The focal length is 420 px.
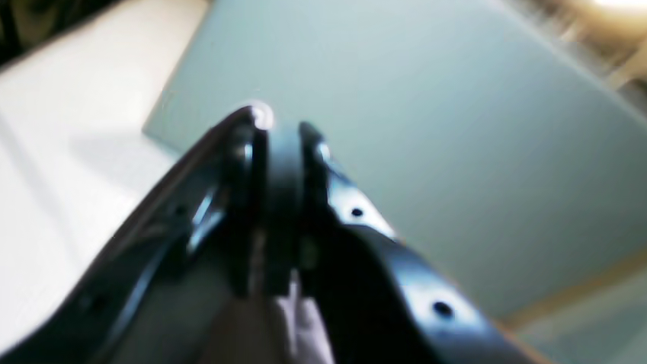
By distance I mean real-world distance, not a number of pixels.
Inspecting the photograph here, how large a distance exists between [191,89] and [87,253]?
0.873ft

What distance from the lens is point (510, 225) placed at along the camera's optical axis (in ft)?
2.425

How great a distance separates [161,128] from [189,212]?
0.587 metres

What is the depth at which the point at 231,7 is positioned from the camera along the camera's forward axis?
0.516m

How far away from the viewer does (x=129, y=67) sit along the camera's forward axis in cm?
76.4

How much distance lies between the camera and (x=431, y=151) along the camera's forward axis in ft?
2.122

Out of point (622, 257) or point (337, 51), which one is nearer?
point (337, 51)

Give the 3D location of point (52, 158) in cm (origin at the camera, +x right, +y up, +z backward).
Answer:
(-36.1, 3.2, -50.8)

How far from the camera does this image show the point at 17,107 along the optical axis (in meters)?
0.526

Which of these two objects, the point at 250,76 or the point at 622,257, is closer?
the point at 250,76

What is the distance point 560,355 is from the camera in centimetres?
85.7

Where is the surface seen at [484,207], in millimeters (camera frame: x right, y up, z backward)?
(256, -41, -713)

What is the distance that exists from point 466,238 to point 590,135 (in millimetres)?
239

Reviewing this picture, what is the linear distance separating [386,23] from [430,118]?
15.4cm

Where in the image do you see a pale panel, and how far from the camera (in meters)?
[420, 125], 0.622 meters

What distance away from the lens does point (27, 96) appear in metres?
0.553

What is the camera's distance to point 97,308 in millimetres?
57

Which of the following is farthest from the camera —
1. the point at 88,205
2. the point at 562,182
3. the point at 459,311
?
the point at 562,182
